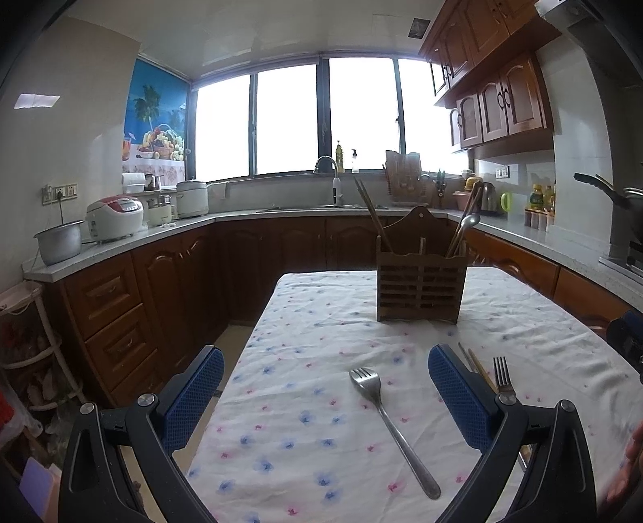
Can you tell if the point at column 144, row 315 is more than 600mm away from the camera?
Yes
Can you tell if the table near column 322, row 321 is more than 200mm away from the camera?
Yes
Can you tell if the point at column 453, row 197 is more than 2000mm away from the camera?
No
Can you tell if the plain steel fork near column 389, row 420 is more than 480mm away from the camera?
No
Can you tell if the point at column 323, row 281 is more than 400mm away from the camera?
Yes
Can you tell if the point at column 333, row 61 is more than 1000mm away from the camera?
Yes
